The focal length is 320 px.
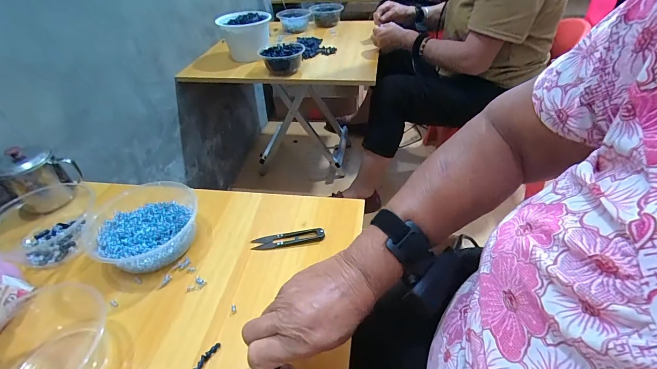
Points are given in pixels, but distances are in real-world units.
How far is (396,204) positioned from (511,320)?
14.6 cm

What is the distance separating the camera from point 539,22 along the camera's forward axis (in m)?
0.81

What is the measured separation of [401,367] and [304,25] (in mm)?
1170

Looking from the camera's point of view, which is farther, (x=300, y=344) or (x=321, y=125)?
(x=321, y=125)

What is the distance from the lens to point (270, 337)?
26.7cm

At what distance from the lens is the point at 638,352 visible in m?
0.13

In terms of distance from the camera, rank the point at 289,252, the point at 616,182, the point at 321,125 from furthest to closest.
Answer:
the point at 321,125, the point at 289,252, the point at 616,182

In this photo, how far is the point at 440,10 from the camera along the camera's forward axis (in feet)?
3.56

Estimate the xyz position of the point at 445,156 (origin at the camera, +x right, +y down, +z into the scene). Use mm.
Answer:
(119, -29, 329)

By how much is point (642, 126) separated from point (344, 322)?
239 mm

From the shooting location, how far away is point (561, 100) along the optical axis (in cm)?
24.7

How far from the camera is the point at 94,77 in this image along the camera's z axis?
2.248 ft

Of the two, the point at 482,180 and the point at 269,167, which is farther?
the point at 269,167

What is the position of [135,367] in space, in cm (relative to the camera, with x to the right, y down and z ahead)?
(-20.4, 19.3, 34.2)

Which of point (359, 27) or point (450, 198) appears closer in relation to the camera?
point (450, 198)

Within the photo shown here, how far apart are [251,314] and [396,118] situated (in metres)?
0.80

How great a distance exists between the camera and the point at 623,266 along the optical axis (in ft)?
0.49

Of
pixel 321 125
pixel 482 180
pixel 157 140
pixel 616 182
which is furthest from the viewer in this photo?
pixel 321 125

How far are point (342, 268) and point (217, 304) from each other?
0.18 meters

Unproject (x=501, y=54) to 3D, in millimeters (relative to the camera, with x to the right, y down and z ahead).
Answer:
(453, -342, 850)

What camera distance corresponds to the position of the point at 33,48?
0.56 m

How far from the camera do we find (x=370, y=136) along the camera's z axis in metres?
1.03

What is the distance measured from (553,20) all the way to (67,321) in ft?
3.77
